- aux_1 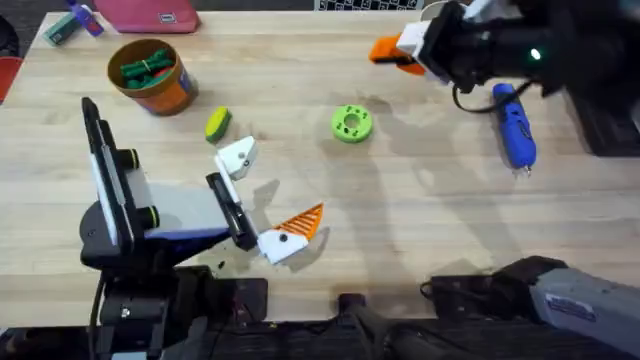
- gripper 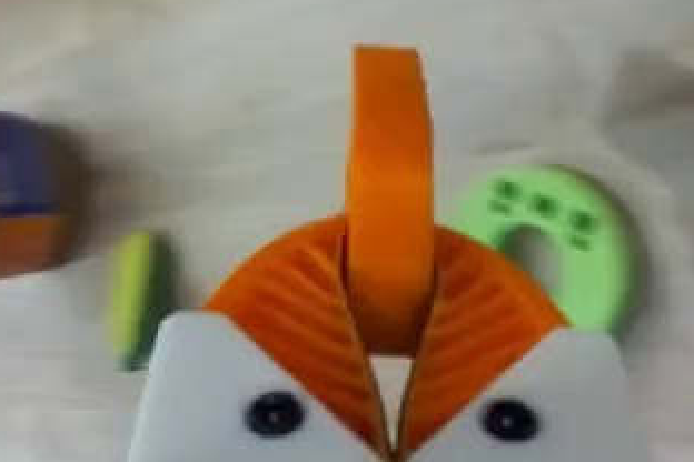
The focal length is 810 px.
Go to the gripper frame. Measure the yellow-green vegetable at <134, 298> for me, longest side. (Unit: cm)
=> Probably 9.2 centimetres.
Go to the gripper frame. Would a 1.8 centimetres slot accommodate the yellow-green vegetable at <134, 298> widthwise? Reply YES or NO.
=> NO
